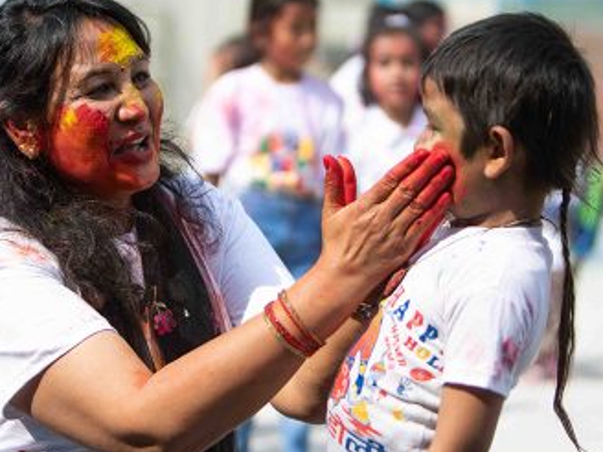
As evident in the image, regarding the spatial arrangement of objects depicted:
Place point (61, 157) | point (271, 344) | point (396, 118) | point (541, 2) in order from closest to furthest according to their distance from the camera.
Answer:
point (271, 344) → point (61, 157) → point (396, 118) → point (541, 2)

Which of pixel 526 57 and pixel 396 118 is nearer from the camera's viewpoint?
pixel 526 57

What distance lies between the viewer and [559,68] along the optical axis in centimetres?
369

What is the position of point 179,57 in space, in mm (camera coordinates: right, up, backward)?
(-1407, 1936, -28151)

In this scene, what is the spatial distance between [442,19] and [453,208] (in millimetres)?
7760

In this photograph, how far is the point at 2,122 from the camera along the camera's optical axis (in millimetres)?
3837

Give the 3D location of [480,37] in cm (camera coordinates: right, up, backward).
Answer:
(27, 29, -374)

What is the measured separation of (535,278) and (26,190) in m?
0.81

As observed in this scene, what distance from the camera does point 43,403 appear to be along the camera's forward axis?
3418 millimetres

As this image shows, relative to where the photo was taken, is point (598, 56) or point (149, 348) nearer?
point (149, 348)

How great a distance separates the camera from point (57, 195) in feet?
12.7

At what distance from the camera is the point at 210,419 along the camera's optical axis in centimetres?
329

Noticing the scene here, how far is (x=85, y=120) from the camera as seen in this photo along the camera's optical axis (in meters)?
3.77

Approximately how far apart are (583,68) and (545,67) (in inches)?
3.9

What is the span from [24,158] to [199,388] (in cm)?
74

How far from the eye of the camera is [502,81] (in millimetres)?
3645

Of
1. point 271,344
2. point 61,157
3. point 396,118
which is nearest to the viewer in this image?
point 271,344

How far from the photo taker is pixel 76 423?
3.37 metres

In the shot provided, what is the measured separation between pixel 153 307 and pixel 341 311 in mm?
596

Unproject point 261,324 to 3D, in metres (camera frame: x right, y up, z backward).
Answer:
(-0.05, -0.13, -3.28)

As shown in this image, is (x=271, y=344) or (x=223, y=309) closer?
(x=271, y=344)

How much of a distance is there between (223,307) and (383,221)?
84cm

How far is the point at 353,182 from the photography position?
351cm
